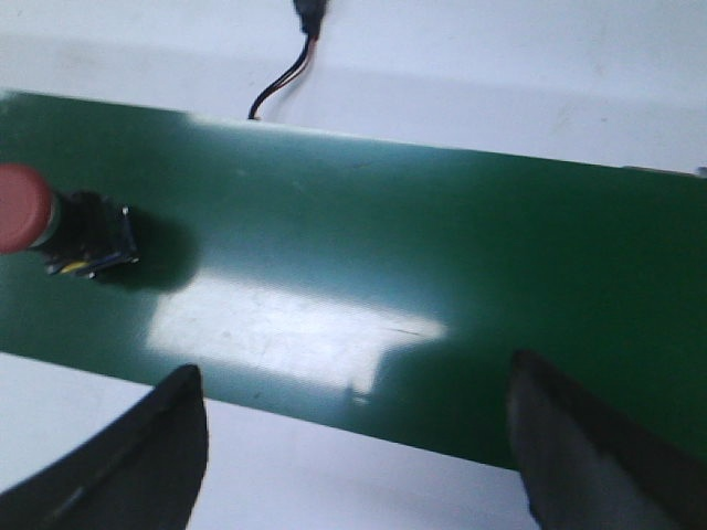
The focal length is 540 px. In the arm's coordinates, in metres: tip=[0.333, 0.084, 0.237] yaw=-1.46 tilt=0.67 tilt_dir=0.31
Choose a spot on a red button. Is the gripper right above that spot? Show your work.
Red button: pixel (25, 193)
Spot straight below the gripper: (406, 407)
Offset right in the picture ≈ -0.125 m
Offset up in the picture ≈ 0.078 m
Picture right, in the arm's axes = (cos(yaw), sin(yaw)) = (cos(-1.46), sin(-1.46)) = (0.111, -0.994)
Picture up, in the arm's axes = (-sin(yaw), cos(yaw)) = (0.994, 0.111)
Move = offset right * picture right + offset up * picture up = -0.125 * (0.111, -0.994) + 0.078 * (0.994, 0.111) = (0.064, 0.133) m
New position = tip + move = (0.333, 0.084) + (0.064, 0.133) = (0.397, 0.217) m
Distance to move = sqrt(0.064^2 + 0.133^2) = 0.148 m
Lined up (within 0.02 m)? 0.148 >= 0.02, so no
